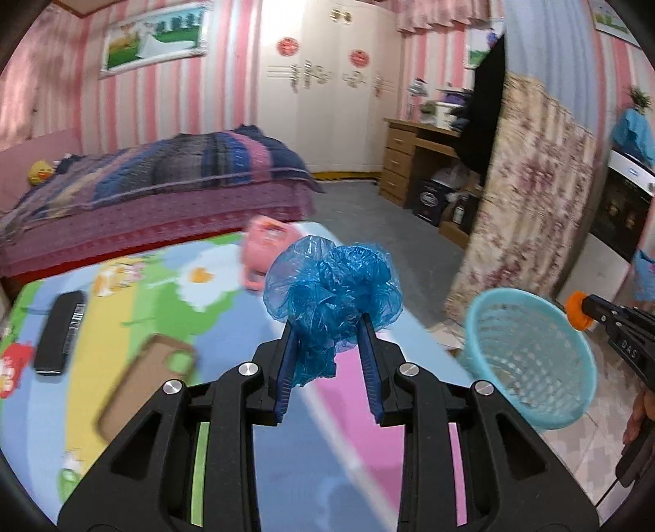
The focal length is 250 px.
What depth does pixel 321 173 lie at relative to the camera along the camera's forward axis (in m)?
2.52

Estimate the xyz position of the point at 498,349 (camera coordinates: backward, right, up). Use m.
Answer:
(-0.378, 0.324, -0.168)

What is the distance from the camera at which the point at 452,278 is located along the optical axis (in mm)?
1252

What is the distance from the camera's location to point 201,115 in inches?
86.85

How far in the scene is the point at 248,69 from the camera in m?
2.12

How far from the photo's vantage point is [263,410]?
0.201ft

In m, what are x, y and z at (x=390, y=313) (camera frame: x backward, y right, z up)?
(-0.119, 0.031, -0.026)

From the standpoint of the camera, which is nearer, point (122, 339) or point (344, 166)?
point (122, 339)

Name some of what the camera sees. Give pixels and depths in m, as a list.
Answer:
- basket (528, 360): 0.335 m
- crumpled blue bag (331, 286): 0.110 m

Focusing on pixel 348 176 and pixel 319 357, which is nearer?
pixel 319 357

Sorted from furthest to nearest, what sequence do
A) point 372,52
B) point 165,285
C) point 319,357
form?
point 372,52
point 165,285
point 319,357

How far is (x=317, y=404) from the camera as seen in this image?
8.11 inches

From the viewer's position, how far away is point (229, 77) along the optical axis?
2.10m

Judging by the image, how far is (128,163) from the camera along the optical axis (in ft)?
3.21

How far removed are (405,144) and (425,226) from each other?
27.47 inches

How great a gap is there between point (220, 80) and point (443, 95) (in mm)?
2265

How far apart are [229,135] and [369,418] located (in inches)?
80.28

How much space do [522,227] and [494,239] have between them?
0.508 ft
